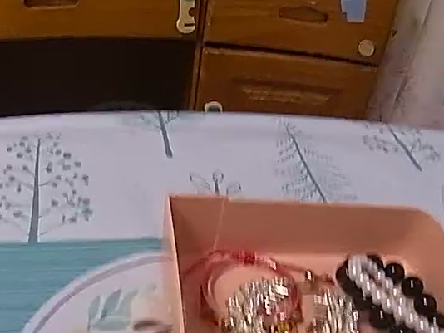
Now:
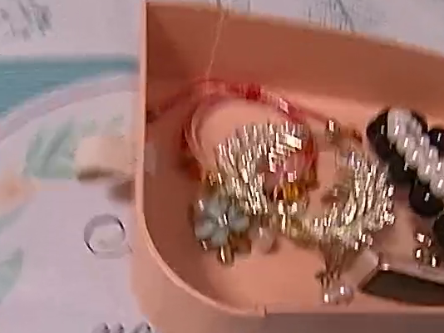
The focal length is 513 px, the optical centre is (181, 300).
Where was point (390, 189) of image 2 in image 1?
[355, 314]
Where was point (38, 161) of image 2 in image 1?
[97, 318]
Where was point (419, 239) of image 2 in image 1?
out of view
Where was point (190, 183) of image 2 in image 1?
[211, 328]
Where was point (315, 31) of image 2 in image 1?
[290, 206]
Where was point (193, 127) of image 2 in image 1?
[209, 287]
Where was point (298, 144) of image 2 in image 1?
[286, 291]
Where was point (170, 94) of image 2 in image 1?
[190, 264]
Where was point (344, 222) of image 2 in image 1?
out of view
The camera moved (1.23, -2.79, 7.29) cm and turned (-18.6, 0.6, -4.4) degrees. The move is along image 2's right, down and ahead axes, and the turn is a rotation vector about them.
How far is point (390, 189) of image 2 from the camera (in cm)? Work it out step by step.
Same point in image 1: (355, 314)
Lens distortion: too large to triangulate
Depth by eye ≈ 19.2 cm
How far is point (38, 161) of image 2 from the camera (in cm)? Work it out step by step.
Same point in image 1: (97, 318)
Lens distortion: too large to triangulate
Depth by eye ≈ 20.5 cm
